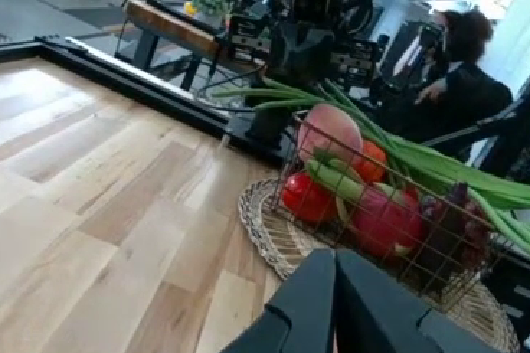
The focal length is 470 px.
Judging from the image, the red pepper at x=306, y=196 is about 2.9 inches long.
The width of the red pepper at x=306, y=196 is 1.9 inches.
